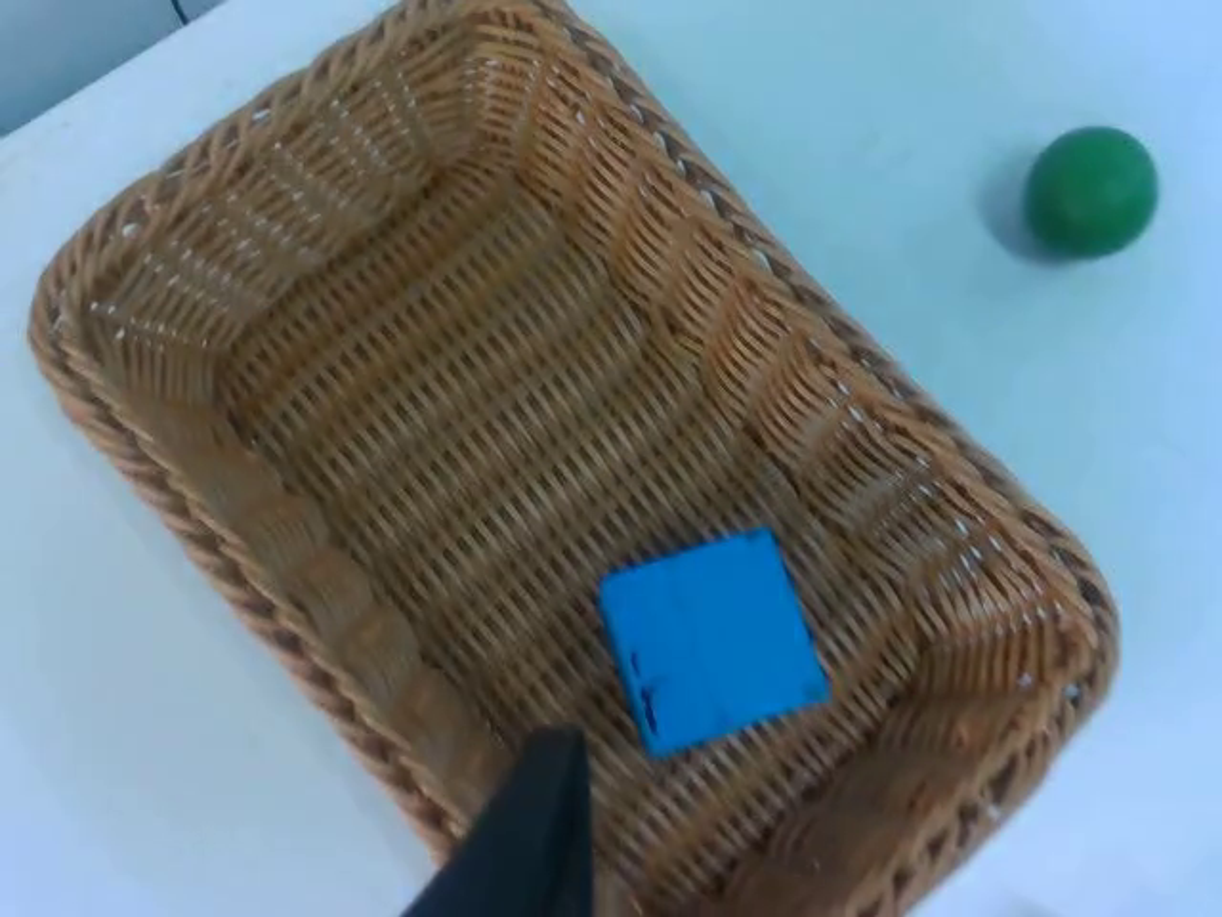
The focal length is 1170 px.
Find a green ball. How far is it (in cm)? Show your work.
Position in the image: (1093, 186)
Edge pixels: (1092, 128), (1092, 256)
Size in pixels = 256 − 128 = 128 px
Real size ≈ 4.1 cm
Distance from the camera = focal length × real size / size in pixels = 1170 × 4.1 / 128 = 37.5 cm
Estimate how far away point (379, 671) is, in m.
0.329
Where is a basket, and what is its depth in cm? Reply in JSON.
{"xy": [440, 344], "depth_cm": 39.1}
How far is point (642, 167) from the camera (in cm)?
36.2
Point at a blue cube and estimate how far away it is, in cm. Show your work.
Position in the image: (711, 639)
Edge pixels: (622, 670), (801, 609)
Size in pixels = √((801 − 622)² + (670 − 609)²) = 189 px
Real size ≈ 5.1 cm
Distance from the camera = focal length × real size / size in pixels = 1170 × 5.1 / 189 = 31.6 cm
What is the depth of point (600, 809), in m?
0.353
